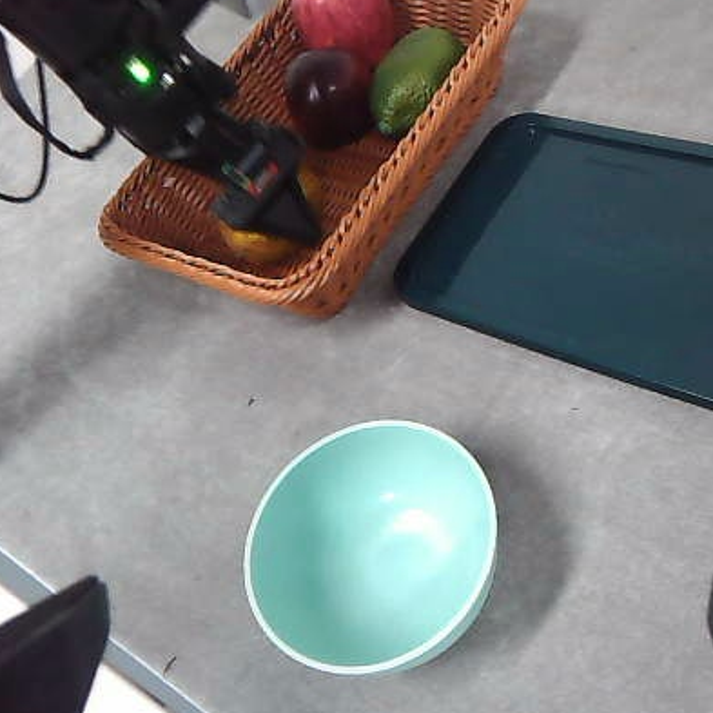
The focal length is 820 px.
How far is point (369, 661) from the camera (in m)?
0.365
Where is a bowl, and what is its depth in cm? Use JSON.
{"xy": [371, 534], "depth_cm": 42.2}
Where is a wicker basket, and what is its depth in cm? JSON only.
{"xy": [158, 220], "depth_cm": 56.0}
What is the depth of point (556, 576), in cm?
38.8
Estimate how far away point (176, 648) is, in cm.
43.0
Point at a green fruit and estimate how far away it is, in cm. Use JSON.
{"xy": [412, 71], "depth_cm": 52.0}
